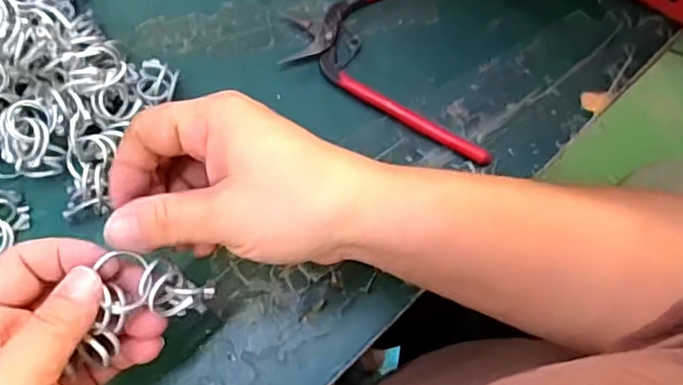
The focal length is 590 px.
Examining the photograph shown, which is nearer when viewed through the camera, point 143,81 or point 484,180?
point 484,180

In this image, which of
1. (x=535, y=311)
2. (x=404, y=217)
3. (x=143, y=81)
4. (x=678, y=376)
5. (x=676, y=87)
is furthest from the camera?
(x=676, y=87)

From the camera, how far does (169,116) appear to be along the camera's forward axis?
0.243m

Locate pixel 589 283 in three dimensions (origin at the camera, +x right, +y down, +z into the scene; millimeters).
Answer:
(108, 39, 257)

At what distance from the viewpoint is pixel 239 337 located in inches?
12.23

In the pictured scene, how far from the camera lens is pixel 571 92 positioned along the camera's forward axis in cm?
35.9

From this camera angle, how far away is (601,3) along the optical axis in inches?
14.92

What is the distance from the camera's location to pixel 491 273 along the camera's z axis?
0.253 meters

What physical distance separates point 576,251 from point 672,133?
3.567ft

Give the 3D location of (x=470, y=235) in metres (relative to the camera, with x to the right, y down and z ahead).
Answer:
(0.053, 0.018, 0.244)

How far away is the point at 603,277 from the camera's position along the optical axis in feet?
0.841

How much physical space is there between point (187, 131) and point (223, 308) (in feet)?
0.376

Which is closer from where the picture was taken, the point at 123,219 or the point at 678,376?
the point at 678,376

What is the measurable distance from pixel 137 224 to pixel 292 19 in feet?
0.614

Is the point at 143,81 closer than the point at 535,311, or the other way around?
the point at 535,311

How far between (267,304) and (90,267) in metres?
0.102

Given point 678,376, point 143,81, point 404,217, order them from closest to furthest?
point 678,376 → point 404,217 → point 143,81

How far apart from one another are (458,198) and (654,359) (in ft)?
0.296

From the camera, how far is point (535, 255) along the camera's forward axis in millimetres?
251

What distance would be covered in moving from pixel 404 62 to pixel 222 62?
114 millimetres

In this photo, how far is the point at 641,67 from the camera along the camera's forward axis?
0.366m

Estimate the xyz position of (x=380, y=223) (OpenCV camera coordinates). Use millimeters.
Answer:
(15, 12, 234)

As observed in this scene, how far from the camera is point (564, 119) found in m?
0.354
